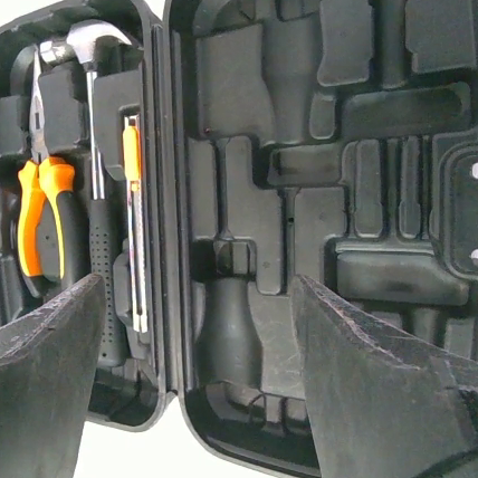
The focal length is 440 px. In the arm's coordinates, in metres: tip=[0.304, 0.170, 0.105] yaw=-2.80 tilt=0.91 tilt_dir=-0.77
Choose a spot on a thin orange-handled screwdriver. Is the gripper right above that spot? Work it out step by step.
Thin orange-handled screwdriver: at (132, 178)
Spot straight below the gripper: (271, 254)
Error right in the image ≈ -0.081 m
Error up in the image ≈ 0.037 m
Image right, in the arm's axes = (cos(yaw), sin(yaw)) = (cos(-2.80), sin(-2.80)) = (-0.942, -0.335)
Image up, in the arm's axes = (-sin(yaw), cos(yaw)) = (0.335, -0.942)
Move = error right * image right + error up * image up = -0.081 * (-0.942, -0.335) + 0.037 * (0.335, -0.942) = (0.089, -0.008) m
Goal = tip + move = (0.304, 0.170) + (0.089, -0.008) = (0.393, 0.162) m
Length of the move = sqrt(0.089^2 + (-0.008)^2) = 0.089 m
Lined up (within 0.02 m)? 0.089 >= 0.02, so no
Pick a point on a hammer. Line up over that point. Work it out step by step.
Hammer: at (95, 206)
Spot straight below the gripper: (271, 254)
Error right in the image ≈ -0.114 m
Error up in the image ≈ 0.022 m
Image right, in the arm's axes = (cos(yaw), sin(yaw)) = (cos(-2.80), sin(-2.80)) = (-0.942, -0.335)
Image up, in the arm's axes = (-sin(yaw), cos(yaw)) = (0.335, -0.942)
Move = error right * image right + error up * image up = -0.114 * (-0.942, -0.335) + 0.022 * (0.335, -0.942) = (0.115, 0.017) m
Goal = tip + move = (0.304, 0.170) + (0.115, 0.017) = (0.419, 0.187) m
Length of the move = sqrt(0.115^2 + 0.017^2) = 0.116 m
Lined up to begin with (within 0.02 m)? 0.116 >= 0.02, so no
